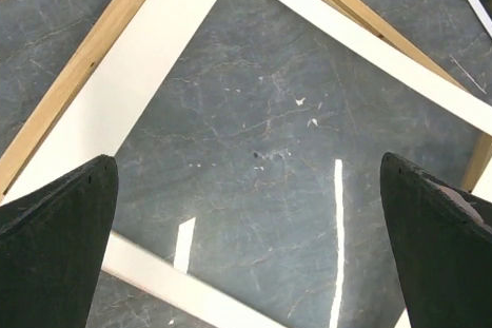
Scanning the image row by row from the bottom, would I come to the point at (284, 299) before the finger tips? yes
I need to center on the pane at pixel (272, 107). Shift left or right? right
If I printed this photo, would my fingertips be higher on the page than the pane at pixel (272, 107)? no
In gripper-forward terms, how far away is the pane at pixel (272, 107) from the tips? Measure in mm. about 196 millimeters
